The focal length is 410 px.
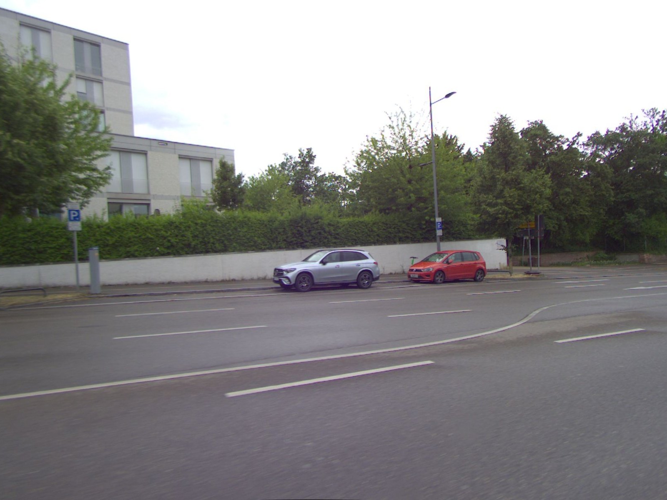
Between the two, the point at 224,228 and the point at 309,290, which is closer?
the point at 309,290

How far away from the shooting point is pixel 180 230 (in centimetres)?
2027

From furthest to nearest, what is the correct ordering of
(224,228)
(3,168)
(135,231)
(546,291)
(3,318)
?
(224,228) > (135,231) > (546,291) > (3,168) > (3,318)

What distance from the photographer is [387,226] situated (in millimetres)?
26907

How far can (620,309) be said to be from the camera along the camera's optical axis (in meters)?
11.2

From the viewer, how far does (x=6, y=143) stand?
10.9m

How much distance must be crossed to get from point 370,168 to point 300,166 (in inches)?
1401

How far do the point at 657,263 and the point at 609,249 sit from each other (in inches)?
371

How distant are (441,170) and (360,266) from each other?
1537 cm

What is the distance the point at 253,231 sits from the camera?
2243 cm

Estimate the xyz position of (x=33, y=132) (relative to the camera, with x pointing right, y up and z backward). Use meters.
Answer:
(-8.93, 3.36, -11.84)

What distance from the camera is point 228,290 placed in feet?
50.8

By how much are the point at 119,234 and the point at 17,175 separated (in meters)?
7.40

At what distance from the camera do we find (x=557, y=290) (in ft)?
52.8

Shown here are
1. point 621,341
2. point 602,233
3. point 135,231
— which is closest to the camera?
point 621,341

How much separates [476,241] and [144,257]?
898 inches

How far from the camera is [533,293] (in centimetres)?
1520

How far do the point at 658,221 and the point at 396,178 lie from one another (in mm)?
30122

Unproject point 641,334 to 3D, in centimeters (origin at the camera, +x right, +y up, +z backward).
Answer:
(581, -154, -804)

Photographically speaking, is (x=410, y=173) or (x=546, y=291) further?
(x=410, y=173)

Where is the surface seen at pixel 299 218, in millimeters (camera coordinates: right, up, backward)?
(-2017, 1729, -23602)

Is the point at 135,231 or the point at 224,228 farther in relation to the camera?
the point at 224,228

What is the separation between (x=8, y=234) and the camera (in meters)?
16.8
